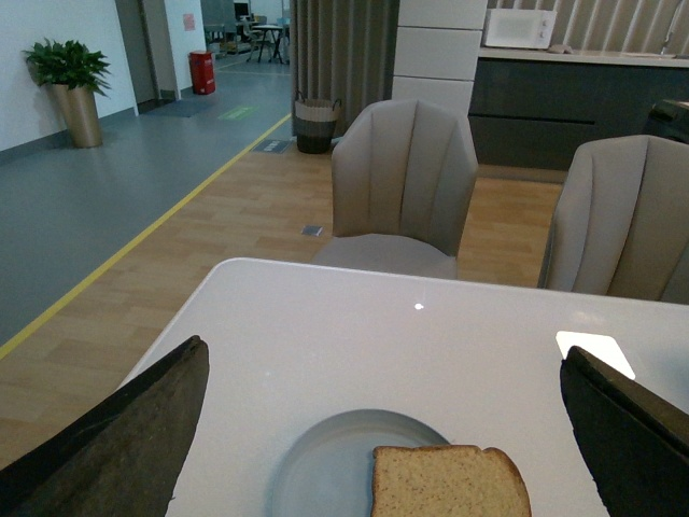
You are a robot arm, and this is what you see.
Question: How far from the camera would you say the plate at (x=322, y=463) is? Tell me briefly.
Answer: 17.6 inches.

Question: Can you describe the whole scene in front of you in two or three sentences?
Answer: I'm looking across a white table with rounded corners, with a slice of bread on a plate near me and padded beige-grey chairs on the far side. Beyond them is a wooden floor with a counter and a white microwave. To the left, a yellow line borders a grey-floored walkway with a potted plant and a red bin.

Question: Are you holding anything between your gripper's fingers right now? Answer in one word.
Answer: No

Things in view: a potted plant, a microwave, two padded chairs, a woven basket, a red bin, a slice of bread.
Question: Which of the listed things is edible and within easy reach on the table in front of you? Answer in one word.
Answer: Bread

